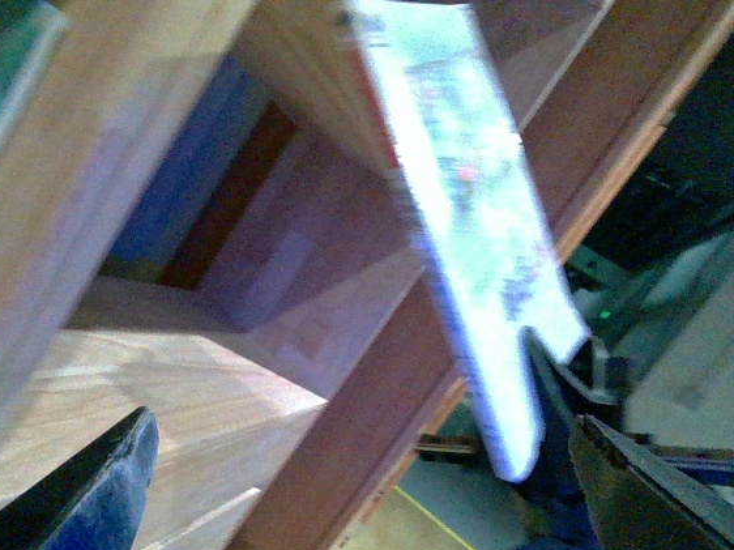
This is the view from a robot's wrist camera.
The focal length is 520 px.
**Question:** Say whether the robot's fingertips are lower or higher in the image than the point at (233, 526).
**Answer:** Higher

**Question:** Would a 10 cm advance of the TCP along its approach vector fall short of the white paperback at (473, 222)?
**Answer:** Yes

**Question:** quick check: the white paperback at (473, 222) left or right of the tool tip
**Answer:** right

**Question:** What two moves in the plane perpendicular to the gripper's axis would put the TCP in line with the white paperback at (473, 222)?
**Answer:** Right: 7.3 cm, down: 2.1 cm

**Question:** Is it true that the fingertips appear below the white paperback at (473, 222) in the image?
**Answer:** Yes

